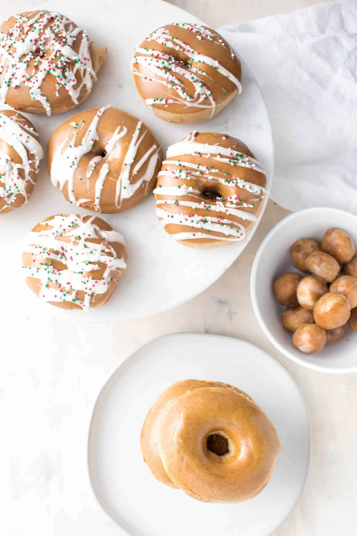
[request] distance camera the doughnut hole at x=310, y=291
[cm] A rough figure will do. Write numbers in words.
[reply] fifty-four centimetres
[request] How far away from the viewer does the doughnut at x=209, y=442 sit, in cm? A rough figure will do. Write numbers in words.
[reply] fifty-two centimetres
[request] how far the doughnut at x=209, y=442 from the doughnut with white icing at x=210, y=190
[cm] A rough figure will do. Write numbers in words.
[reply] eighteen centimetres
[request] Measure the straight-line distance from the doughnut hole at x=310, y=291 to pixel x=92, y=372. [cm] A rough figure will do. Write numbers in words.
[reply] twenty centimetres
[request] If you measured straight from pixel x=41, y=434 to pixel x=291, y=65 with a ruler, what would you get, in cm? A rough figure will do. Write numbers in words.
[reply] thirty-seven centimetres
